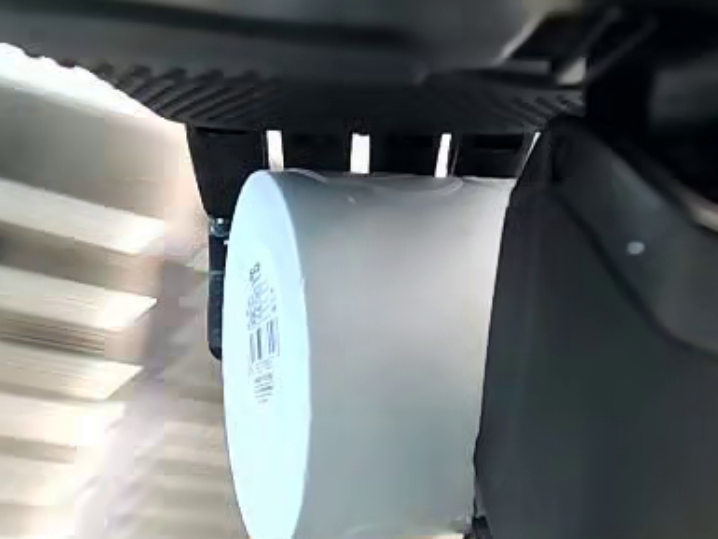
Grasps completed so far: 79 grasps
Q: i need the depth for the spot at x=381, y=401
Answer in a sentence.
A: The depth is 0.070 m.
Q: what is distance of the spot @ x=362, y=360 to the camera
Answer in a sentence.
A: Its depth is about 0.071 m.
Q: Which is the more faraway one, the spot at x=243, y=245 or the spot at x=312, y=286? Answer in a sentence.
A: The spot at x=243, y=245 sits farther back.
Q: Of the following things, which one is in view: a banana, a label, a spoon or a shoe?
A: Label
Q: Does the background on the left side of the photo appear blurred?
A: Yes, it appears blurred.
Q: Find how much deeper the spot at x=422, y=375 is than the spot at x=623, y=263 in this image. Tell me briefly.
A: Looks like 0.026 m.
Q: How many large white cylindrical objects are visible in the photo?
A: One cylindrical object
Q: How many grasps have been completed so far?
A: A total of 79 grasps have been completed so far.
